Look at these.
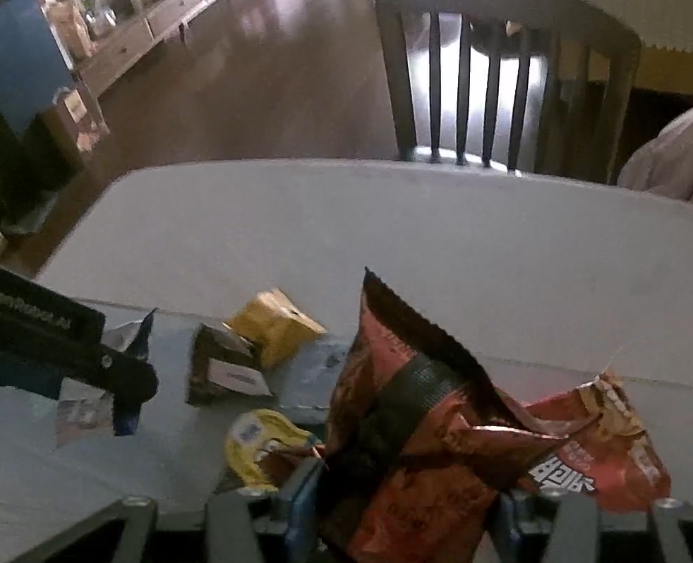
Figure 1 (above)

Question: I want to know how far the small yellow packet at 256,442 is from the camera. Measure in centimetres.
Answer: 30.8 cm.

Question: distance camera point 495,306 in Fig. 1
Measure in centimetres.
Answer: 35.1 cm.

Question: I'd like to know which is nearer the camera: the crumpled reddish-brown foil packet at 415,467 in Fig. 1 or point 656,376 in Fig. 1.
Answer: The crumpled reddish-brown foil packet at 415,467 in Fig. 1.

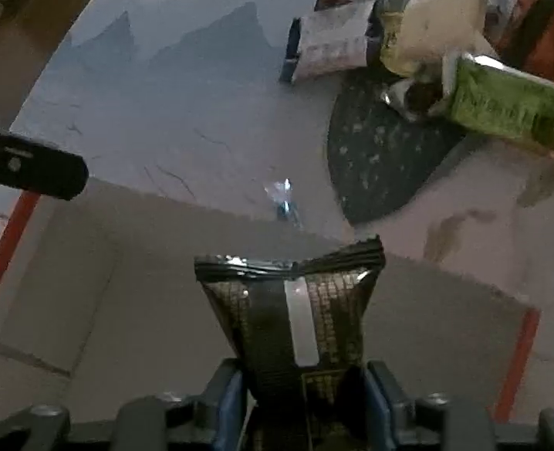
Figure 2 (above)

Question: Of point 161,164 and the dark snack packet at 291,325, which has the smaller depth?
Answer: The dark snack packet at 291,325.

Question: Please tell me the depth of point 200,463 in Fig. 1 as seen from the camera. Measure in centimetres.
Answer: 31.7 cm.

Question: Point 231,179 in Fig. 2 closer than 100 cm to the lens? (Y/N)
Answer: Y.

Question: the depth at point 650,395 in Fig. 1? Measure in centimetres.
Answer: 28.6 cm.

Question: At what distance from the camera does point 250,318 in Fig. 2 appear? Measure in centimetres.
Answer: 12.7 cm.

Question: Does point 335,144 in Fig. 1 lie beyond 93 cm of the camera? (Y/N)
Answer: Y.

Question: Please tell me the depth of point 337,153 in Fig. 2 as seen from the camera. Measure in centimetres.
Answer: 38.1 cm.

